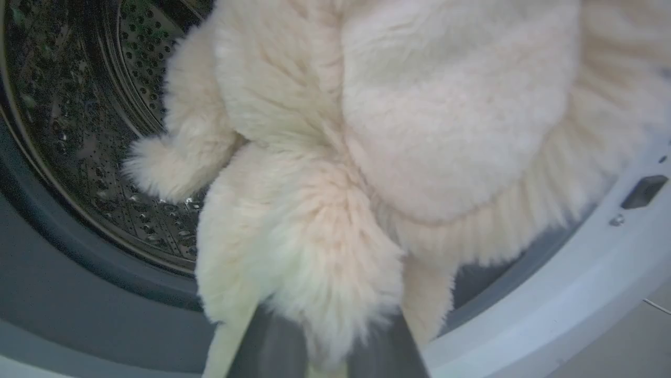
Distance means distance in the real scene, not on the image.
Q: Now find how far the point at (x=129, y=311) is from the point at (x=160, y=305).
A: 2cm
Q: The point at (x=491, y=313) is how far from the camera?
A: 20cm
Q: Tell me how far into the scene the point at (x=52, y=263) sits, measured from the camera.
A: 14cm
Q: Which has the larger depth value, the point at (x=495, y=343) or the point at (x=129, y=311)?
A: The point at (x=495, y=343)
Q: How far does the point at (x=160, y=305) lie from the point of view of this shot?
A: 19cm
